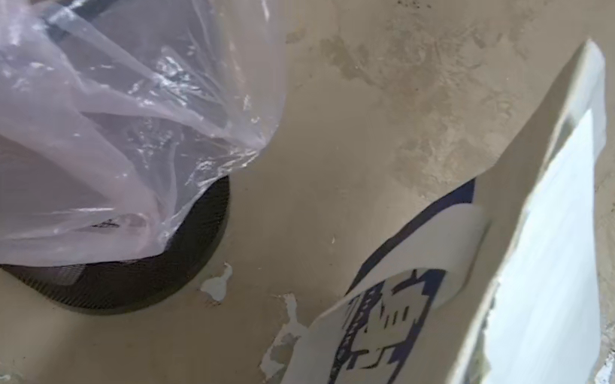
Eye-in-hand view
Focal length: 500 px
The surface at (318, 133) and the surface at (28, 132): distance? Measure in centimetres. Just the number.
32.8
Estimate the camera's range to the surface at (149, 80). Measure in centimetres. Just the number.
18.8
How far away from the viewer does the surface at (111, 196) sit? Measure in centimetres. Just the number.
20.9
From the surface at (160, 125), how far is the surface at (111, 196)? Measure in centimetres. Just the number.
3.9
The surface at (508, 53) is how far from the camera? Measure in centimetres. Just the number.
52.5
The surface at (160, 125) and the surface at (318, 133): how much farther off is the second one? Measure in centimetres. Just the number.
27.9
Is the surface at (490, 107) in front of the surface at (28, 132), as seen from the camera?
no
